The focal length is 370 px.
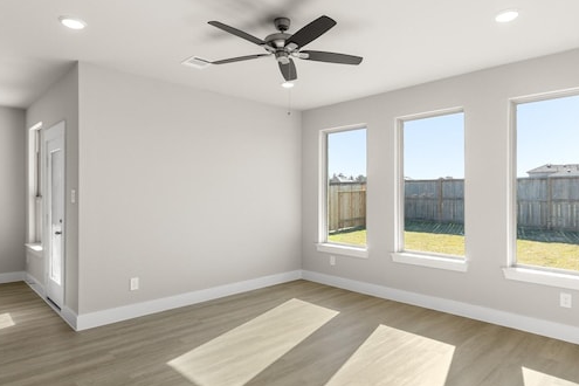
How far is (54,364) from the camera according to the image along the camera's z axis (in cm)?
296

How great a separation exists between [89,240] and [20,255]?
9.91ft

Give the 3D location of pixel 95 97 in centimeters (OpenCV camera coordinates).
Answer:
(-194, -95, 384)

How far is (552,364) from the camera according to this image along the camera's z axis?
2810 mm

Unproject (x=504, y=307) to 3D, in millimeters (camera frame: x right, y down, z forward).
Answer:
(2165, 1147, 3652)

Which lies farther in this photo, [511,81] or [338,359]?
[511,81]

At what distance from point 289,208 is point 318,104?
5.28 feet

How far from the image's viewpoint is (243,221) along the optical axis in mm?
5132

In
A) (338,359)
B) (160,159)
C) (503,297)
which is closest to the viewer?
(338,359)

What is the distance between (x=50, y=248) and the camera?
4635 mm

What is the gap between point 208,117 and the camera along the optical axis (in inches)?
188

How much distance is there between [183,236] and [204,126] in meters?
1.38

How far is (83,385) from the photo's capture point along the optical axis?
263cm

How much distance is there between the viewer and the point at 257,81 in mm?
4345

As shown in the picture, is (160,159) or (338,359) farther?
(160,159)

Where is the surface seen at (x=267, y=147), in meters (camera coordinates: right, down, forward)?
(-0.31, -0.65, 5.44)

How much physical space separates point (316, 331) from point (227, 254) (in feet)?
5.92

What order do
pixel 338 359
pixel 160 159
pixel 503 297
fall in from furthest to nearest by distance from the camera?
pixel 160 159 > pixel 503 297 > pixel 338 359

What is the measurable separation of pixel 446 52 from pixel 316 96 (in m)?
1.93

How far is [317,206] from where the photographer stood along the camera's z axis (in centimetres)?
566

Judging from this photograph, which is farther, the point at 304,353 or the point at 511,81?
the point at 511,81

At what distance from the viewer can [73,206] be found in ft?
12.6

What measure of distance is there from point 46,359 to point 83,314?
692 mm
